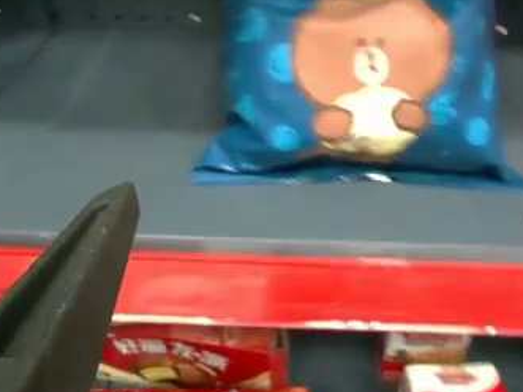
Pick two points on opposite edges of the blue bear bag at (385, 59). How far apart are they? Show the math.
Actual span ~ 15.6 cm
Edge pixels: (225, 56), (492, 61)
Span in the image = sqrt((492 - 225)**2 + (61 - 56)**2) = 267 px
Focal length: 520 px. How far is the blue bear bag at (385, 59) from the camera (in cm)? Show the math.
Distance = focal length * actual span / span in the image = 520 * 15.6 / 267 = 30.4 cm
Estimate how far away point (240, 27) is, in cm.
29.1
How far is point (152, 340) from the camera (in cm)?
60.4
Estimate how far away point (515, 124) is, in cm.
39.1
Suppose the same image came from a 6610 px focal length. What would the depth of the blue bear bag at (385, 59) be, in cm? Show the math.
Distance = focal length * actual span / span in the image = 6610 * 15.6 / 267 = 386.2 cm
